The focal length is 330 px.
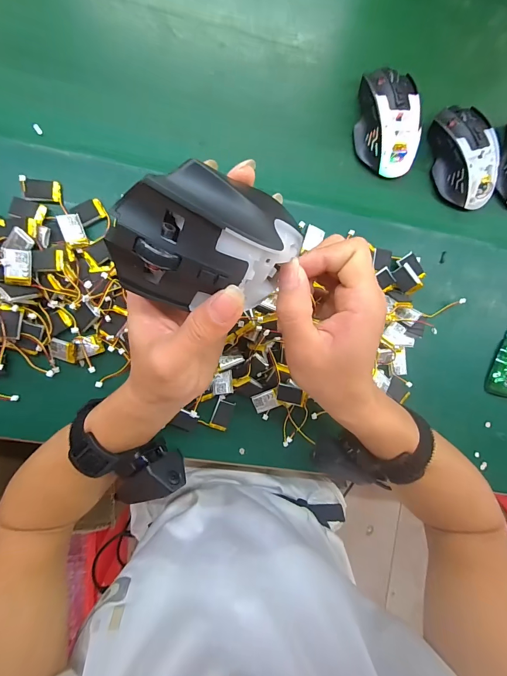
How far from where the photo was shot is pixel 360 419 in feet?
0.78

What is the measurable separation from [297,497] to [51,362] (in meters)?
0.36

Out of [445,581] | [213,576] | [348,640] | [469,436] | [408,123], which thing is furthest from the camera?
[469,436]

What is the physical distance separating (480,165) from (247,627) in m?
0.52

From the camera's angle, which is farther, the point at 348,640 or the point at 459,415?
the point at 459,415

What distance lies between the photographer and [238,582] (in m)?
0.31

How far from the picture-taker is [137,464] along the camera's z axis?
0.27 meters

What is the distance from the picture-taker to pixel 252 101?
37.2 cm

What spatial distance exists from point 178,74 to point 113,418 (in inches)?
14.45

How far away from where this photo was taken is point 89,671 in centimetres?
22.2

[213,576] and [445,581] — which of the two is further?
[213,576]

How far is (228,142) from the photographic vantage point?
0.37 m

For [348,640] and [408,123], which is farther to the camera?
[408,123]

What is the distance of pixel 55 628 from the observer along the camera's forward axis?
25.7 cm

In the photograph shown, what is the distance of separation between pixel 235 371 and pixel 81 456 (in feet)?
0.51

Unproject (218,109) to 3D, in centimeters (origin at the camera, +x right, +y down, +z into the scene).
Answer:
(-4.0, -25.5, 36.8)

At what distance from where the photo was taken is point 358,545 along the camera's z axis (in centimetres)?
121.6

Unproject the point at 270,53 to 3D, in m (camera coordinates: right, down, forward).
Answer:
(0.019, -0.320, 0.372)

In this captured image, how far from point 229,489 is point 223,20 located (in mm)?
555

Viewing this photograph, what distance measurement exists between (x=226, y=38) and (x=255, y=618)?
57.8cm

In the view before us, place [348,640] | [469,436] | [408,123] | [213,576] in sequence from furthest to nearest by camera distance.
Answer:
1. [469,436]
2. [408,123]
3. [213,576]
4. [348,640]

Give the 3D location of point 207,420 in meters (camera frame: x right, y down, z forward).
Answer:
(-0.050, 0.089, 0.356)

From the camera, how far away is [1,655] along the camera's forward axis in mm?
218
